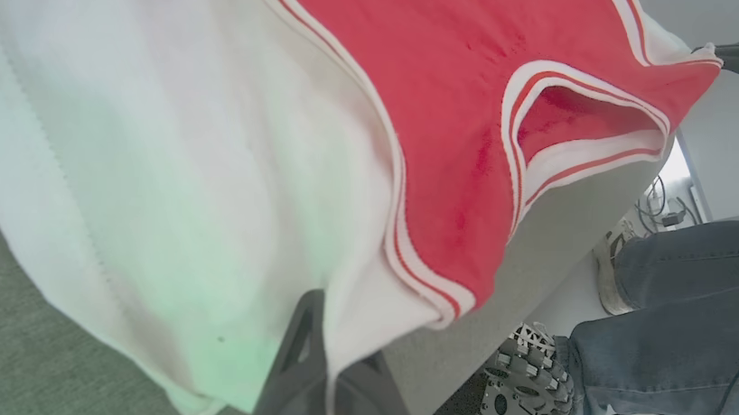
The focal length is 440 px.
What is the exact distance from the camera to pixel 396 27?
0.185 meters

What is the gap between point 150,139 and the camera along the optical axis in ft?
0.370

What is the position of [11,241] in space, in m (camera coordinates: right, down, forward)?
(-0.093, 0.008, 0.106)

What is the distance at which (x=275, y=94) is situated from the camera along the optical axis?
13.5 centimetres

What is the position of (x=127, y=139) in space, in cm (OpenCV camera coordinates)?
(-6.2, -1.8, 11.2)

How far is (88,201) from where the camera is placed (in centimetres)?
10.9

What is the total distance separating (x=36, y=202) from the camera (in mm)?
107

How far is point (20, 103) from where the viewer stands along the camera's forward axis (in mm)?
109

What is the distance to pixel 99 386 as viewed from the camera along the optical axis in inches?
4.42

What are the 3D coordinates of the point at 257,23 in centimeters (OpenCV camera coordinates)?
(-3.5, -5.6, 14.1)

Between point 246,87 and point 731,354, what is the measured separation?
0.625 m

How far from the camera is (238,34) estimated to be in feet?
0.450

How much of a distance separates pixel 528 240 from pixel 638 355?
429 millimetres

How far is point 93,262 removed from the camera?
10.5 cm
